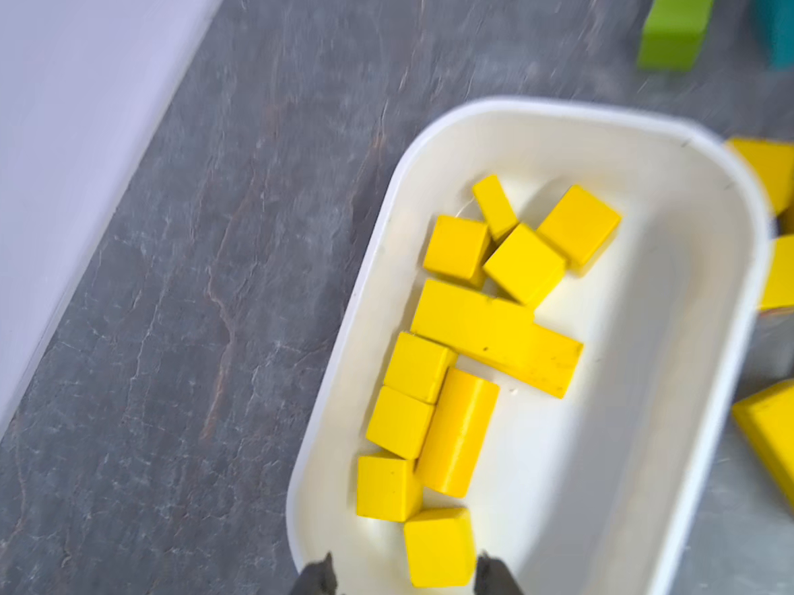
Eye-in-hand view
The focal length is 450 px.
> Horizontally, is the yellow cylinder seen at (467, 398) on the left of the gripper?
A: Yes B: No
B
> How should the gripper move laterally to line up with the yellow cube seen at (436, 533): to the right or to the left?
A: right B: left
A
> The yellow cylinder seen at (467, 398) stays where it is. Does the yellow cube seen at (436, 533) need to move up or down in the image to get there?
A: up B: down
A
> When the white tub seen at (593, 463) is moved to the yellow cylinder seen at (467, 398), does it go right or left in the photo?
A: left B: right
A
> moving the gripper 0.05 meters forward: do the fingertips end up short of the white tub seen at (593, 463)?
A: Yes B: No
A
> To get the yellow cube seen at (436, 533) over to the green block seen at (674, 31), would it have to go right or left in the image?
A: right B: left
A
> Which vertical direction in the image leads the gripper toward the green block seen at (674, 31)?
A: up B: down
A
